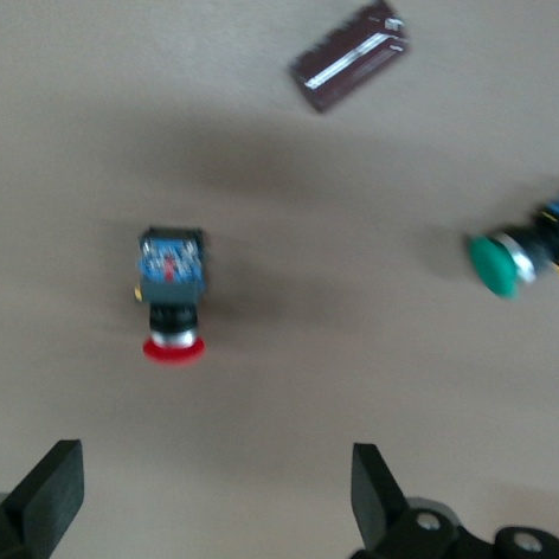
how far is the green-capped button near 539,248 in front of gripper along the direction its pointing Around 3.7 inches.
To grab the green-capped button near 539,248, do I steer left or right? Right.
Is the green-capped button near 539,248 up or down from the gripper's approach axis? Up.
